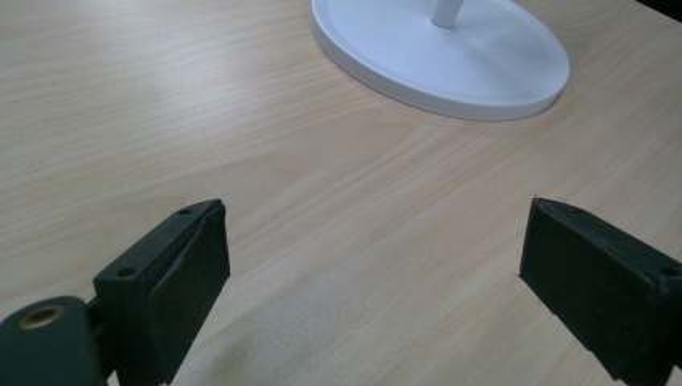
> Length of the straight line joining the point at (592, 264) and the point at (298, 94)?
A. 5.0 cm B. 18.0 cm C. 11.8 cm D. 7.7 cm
B
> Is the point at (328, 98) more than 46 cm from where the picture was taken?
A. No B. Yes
A
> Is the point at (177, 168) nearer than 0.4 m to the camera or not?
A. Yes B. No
A
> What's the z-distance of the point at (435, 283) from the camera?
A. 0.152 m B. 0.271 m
A
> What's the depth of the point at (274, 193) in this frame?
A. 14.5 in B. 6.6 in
B
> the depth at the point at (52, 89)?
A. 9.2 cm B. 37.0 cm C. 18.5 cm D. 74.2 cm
C
